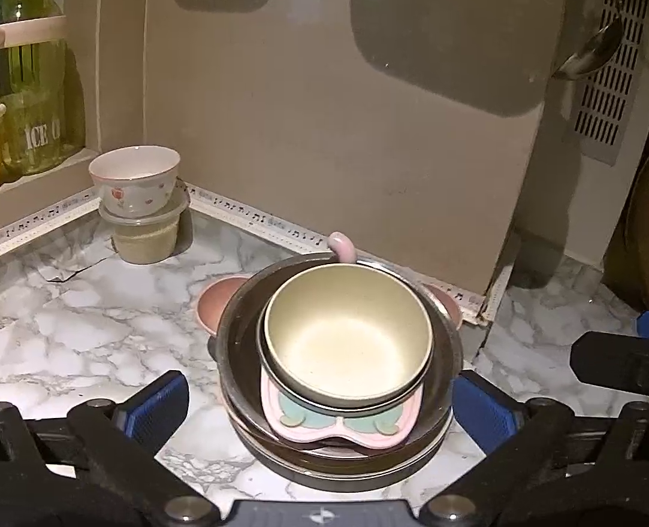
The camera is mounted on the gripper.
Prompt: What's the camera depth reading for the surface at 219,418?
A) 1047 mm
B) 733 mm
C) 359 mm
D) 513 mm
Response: C)

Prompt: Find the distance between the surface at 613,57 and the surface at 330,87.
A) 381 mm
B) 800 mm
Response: A)

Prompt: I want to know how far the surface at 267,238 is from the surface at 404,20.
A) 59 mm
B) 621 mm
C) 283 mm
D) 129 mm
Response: C)

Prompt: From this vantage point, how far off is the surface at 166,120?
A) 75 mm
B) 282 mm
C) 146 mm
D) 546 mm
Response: D)

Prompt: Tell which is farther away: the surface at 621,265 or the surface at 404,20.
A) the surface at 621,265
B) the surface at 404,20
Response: A)

